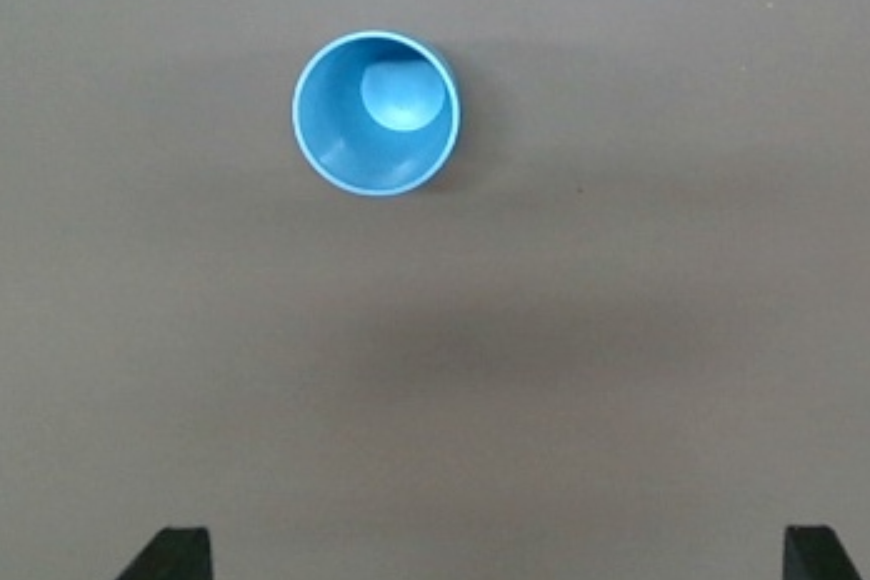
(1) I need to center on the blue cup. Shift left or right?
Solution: Left.
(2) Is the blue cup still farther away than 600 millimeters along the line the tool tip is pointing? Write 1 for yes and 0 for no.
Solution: 0
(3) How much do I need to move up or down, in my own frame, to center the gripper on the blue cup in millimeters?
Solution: 76 millimeters up.
